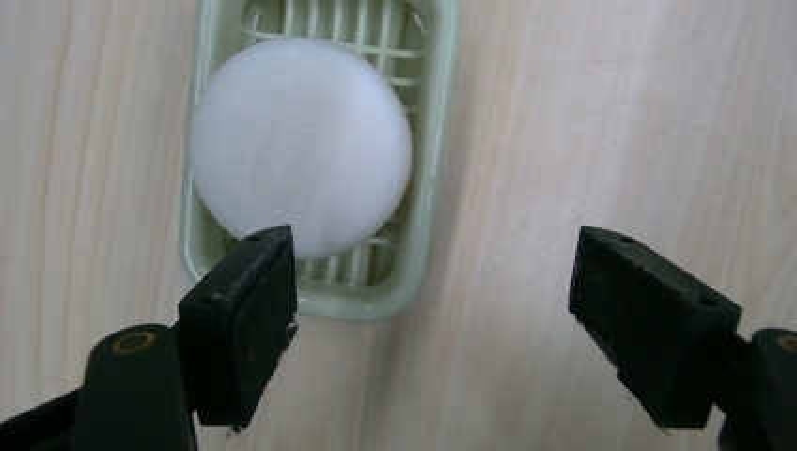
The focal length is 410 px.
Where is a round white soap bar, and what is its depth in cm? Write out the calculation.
Pixel: (299, 153)
Edges: (197, 110), (406, 182)
Span in the image = √((406 - 197)² + (182 - 110)²) = 221 px
Physical span ≈ 6.3 cm
Depth = focal length × physical span / span in the image = 410 × 6.3 / 221 = 11.7 cm
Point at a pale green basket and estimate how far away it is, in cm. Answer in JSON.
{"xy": [358, 286], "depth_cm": 14.9}
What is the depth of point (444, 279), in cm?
17.1
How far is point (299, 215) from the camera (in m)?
0.116
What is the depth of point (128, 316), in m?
0.176
